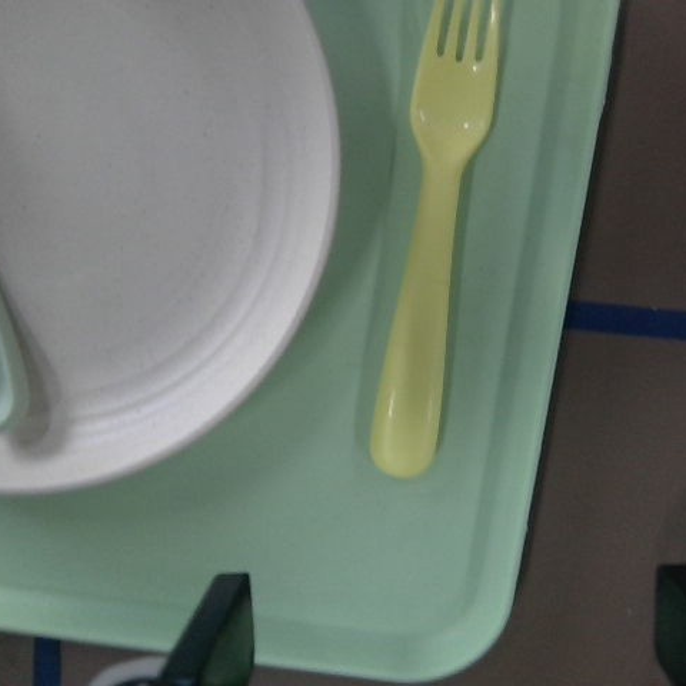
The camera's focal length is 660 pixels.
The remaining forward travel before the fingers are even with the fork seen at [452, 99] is 6.0 centimeters.
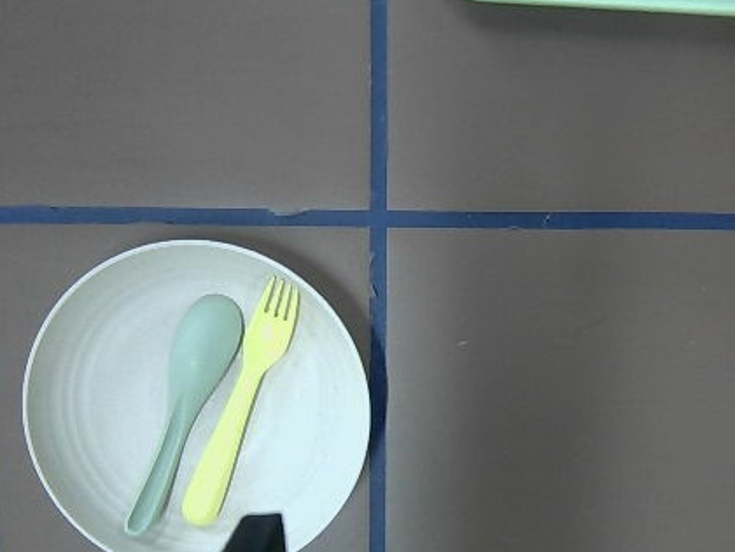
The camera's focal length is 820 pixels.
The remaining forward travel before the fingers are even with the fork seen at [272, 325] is 31.6 centimeters.
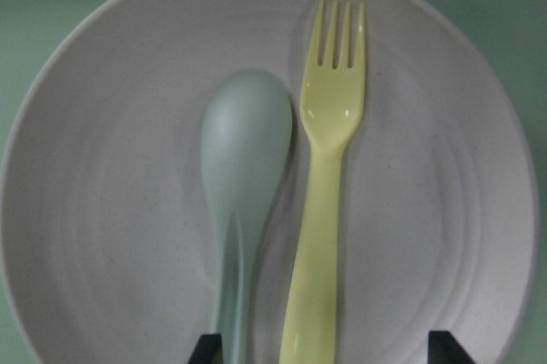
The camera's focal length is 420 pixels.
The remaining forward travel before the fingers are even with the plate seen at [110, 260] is 1.9 centimeters.
